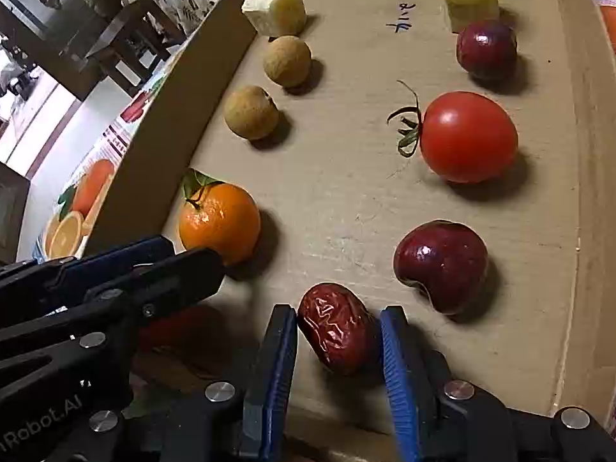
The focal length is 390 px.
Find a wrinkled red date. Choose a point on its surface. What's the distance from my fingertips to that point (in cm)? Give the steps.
Where the fingertips would meet: pixel (338, 324), depth ≈ 12.9 cm
Wrinkled red date: pixel (338, 335), depth ≈ 11.2 cm
Ahead = object depth - fingertip depth = 11.2 - 12.9 = -1.7 cm
Right of the fingertips ≈ 0.0 cm
Down from the fingertips ≈ -0.1 cm
Straight-line distance = √(ahead² + right² + down²) = √((-1.7)² + 0.0² + (-0.1)²) = 1.7 cm
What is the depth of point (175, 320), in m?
0.141
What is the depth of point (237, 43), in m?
0.233
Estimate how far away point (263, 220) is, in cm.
17.0
